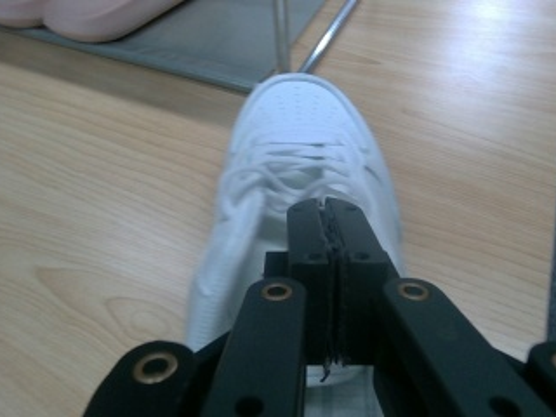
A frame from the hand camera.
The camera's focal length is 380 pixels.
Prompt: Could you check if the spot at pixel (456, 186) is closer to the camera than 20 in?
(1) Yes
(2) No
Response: 1

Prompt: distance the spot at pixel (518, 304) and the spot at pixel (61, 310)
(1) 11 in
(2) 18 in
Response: 1

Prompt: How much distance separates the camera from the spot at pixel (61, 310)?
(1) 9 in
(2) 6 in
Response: 1

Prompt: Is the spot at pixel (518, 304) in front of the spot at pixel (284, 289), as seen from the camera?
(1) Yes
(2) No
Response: 2

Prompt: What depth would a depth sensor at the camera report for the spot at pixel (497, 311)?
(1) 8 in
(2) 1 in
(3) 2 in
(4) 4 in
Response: 1

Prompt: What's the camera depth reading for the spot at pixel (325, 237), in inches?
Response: 4 in

